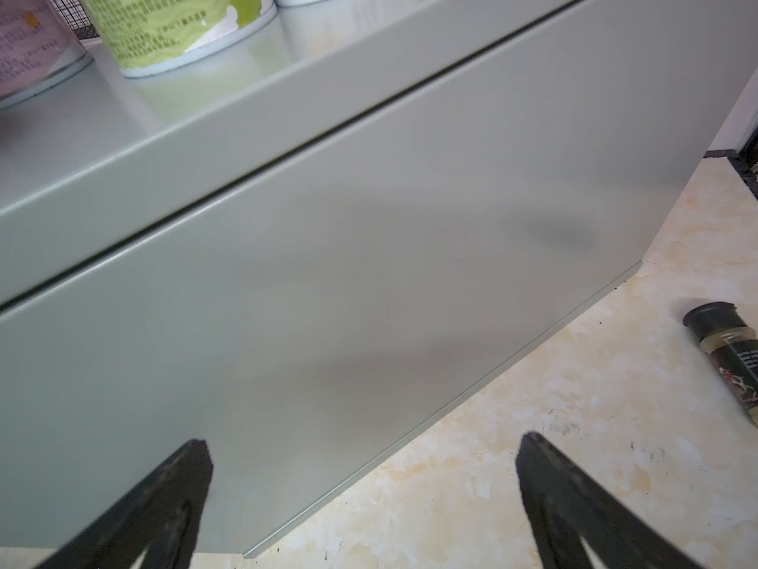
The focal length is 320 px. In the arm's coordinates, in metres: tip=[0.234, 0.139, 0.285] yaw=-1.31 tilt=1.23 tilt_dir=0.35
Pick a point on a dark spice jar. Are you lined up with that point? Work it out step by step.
Dark spice jar: pixel (711, 315)
Going straight down, the gripper lands at: (434, 541)
Error right in the picture ~ 0.301 m
Error up in the picture ~ 0.155 m
Picture right, in the arm's axes = (cos(yaw), sin(yaw)) = (cos(-1.31), sin(-1.31)) = (0.258, -0.966)
Picture up, in the arm's axes = (-sin(yaw), cos(yaw)) = (0.966, 0.258)
Move = error right * picture right + error up * picture up = 0.301 * (0.258, -0.966) + 0.155 * (0.966, 0.258) = (0.227, -0.251) m
Goal = tip + move = (0.234, 0.139) + (0.227, -0.251) = (0.461, -0.112) m
Length of the move = sqrt(0.227**2 + (-0.251)**2) = 0.338 m
Lined up (within 0.02 m)? 0.338 >= 0.02, so no
